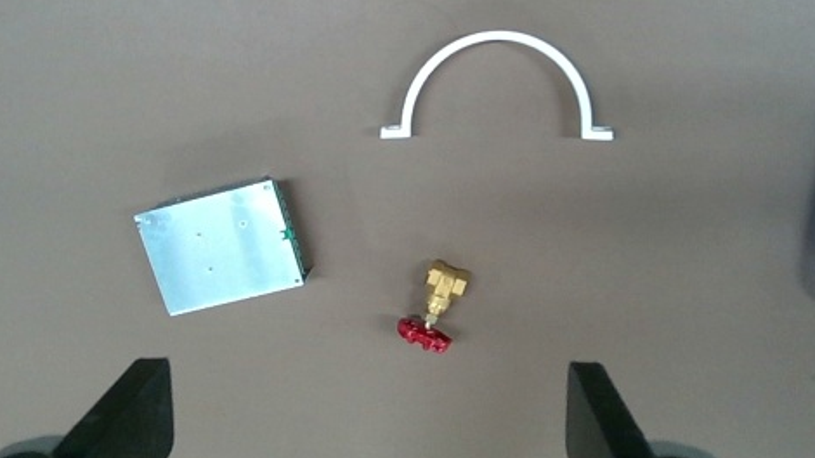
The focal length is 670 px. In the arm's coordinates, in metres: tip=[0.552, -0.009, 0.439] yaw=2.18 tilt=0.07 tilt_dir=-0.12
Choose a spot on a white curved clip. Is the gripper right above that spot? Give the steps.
White curved clip: at (392, 132)
Where the gripper would land: (423, 144)
Gap right in the picture: about -0.026 m
Gap up in the picture: about 0.013 m
Picture right, in the arm's axes = (cos(yaw), sin(yaw)) = (cos(2.18), sin(2.18)) = (-0.572, 0.820)
Picture up, in the arm's axes = (-sin(yaw), cos(yaw)) = (-0.820, -0.572)
Move = gap right * picture right + gap up * picture up = -0.026 * (-0.572, 0.820) + 0.013 * (-0.820, -0.572) = (0.004, -0.029) m
Target = tip + move = (0.552, -0.009) + (0.004, -0.029) = (0.556, -0.038) m
Distance to move = sqrt(0.004^2 + (-0.029)^2) = 0.029 m
Lined up (within 0.02 m)? 0.029 >= 0.02, so no
